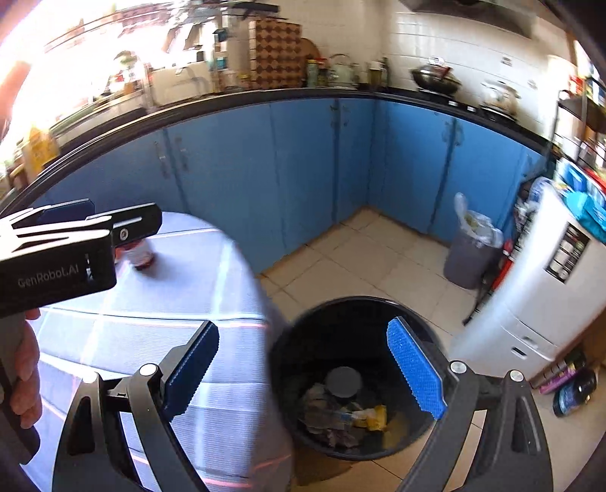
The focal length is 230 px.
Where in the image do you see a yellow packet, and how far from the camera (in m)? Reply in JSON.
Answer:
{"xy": [373, 414], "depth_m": 0.360}

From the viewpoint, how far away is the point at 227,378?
16.9 cm

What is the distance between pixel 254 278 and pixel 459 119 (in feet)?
3.79

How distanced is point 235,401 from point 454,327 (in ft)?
3.25

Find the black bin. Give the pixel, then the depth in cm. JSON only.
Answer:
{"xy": [352, 379], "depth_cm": 40.3}

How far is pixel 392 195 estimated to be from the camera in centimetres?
129.3

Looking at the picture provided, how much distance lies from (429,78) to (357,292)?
4.084 ft

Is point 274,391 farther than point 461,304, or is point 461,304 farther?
point 461,304

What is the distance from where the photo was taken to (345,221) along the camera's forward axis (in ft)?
4.59

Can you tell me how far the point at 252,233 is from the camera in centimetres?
90.2

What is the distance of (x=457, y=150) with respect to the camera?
85.9cm

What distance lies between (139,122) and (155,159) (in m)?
0.12

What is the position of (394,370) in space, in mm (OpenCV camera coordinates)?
(164, 203, 359)

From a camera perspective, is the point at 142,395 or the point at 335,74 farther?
the point at 335,74

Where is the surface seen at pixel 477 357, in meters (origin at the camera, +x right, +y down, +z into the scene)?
(0.581, 0.333, 0.560)

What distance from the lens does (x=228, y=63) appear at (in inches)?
33.67

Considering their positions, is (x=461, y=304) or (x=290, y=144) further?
(x=461, y=304)

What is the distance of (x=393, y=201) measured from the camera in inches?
51.60

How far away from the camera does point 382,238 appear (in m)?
1.28
